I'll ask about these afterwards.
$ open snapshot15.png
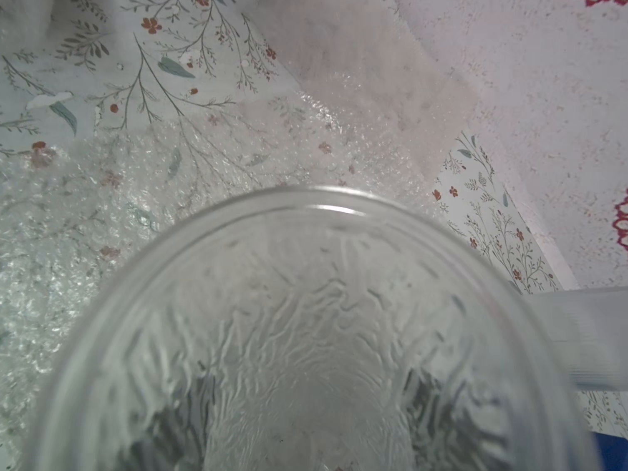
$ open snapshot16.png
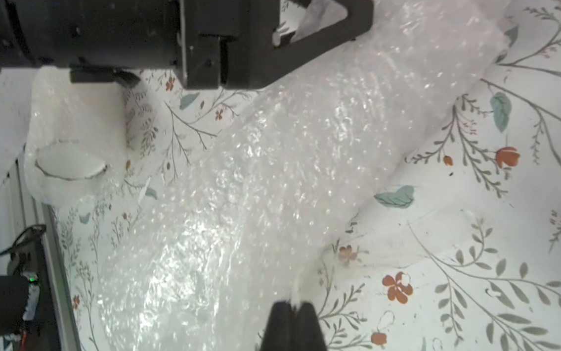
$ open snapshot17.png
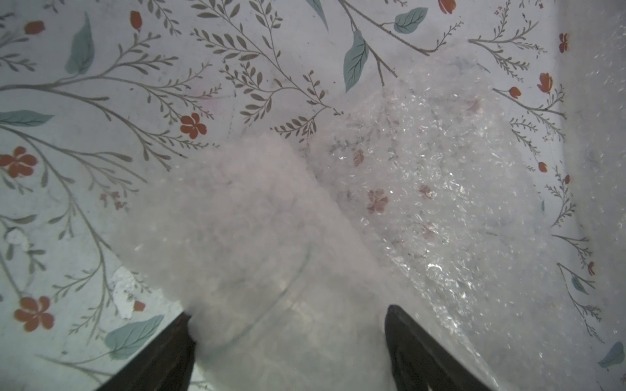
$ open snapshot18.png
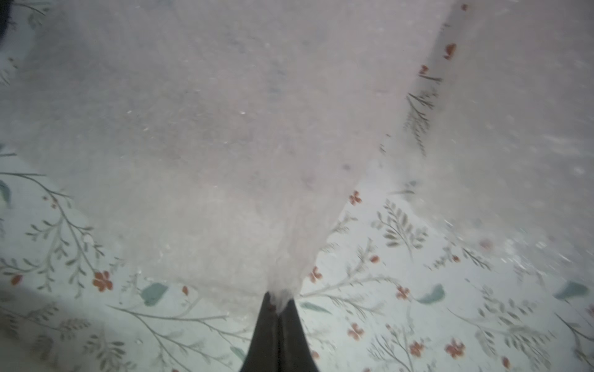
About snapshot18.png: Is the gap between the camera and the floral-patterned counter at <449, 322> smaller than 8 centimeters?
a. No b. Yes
a.
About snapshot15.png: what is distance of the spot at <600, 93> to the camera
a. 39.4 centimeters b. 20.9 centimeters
a.
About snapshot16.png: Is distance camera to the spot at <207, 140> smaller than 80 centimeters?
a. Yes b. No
a.
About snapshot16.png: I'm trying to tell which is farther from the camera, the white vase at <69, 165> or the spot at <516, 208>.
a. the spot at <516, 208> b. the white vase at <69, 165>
b.
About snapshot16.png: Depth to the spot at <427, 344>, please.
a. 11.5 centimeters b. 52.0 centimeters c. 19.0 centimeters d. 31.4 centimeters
c.
